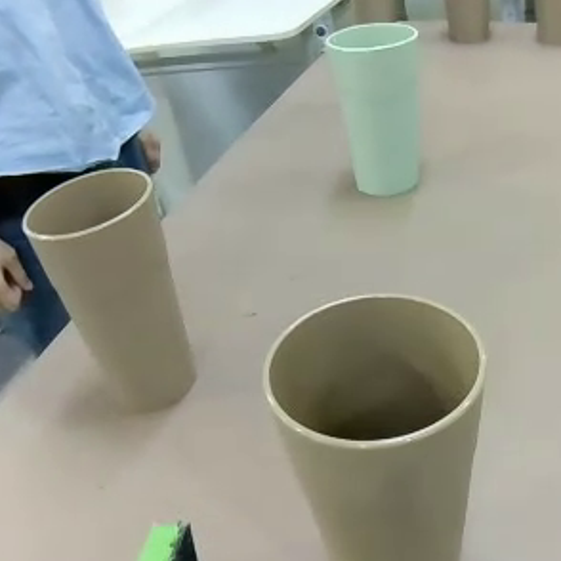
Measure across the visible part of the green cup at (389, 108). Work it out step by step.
True size ≈ 7.3 cm
Opposite edges: (344, 112), (419, 107)
Size in pixels = √((419 − 344)² + (112 − 107)²) = 75 px
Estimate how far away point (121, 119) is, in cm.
88.9
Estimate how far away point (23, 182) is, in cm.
82.3
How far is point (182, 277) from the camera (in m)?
0.623
